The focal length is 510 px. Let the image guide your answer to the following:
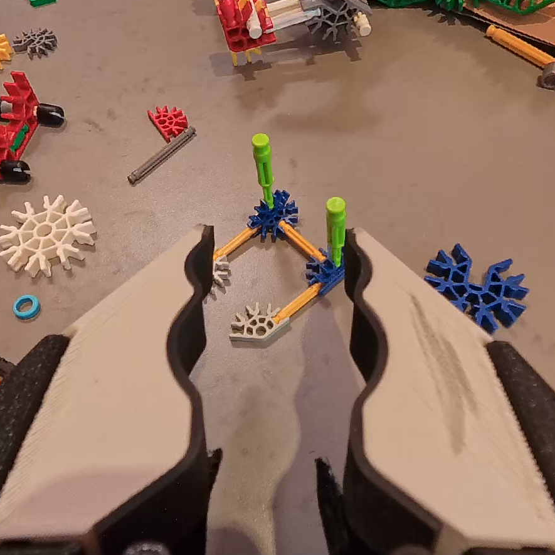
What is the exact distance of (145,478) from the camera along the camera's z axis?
68 millimetres

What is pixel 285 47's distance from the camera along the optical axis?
0.277 metres

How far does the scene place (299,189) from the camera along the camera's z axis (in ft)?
0.736

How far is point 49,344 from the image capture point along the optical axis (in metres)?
0.092

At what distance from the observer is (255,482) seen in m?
0.160
